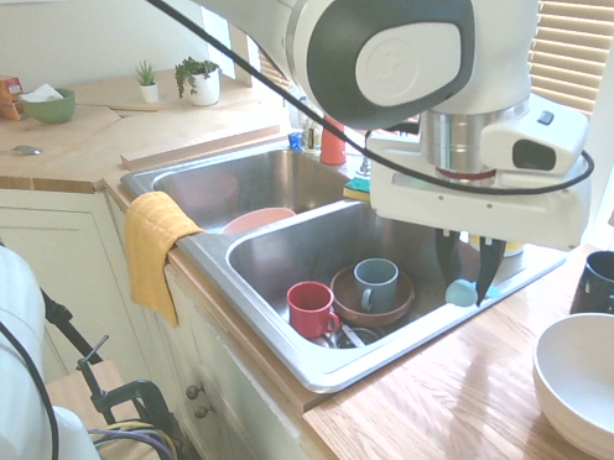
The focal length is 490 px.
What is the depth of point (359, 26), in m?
0.280
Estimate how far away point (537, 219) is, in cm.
40.9
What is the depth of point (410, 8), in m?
0.280
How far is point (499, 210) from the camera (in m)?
0.423
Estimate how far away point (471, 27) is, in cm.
30.2
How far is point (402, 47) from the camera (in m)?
0.291
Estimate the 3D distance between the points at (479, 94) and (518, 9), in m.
0.056
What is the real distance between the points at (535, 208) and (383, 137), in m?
0.153
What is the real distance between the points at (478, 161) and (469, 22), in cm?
10.5
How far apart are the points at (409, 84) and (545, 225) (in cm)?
17.9
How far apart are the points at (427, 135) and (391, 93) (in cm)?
9.3
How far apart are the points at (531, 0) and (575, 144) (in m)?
0.100
